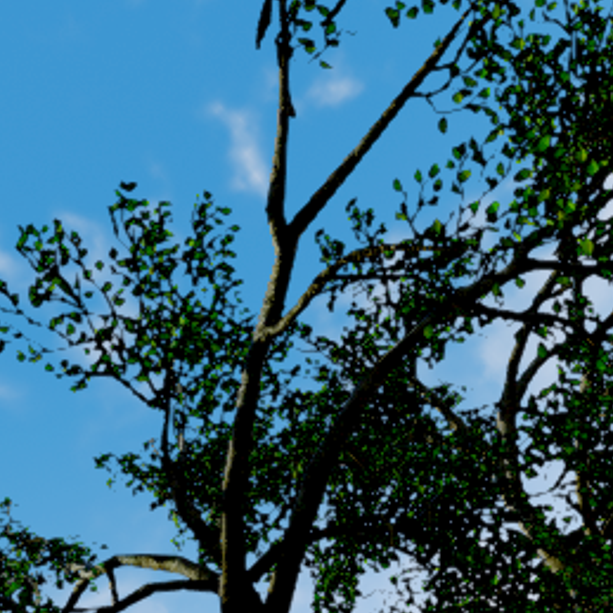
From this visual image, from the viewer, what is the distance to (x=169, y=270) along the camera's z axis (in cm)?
737

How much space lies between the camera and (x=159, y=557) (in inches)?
339

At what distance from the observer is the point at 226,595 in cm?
626

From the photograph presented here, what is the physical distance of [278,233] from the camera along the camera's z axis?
6.36 metres

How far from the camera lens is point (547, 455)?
734 cm

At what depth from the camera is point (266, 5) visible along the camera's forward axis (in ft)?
21.8

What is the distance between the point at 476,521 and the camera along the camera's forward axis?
7527 mm

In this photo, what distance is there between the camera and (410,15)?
595 centimetres

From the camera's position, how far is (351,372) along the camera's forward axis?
24478 millimetres
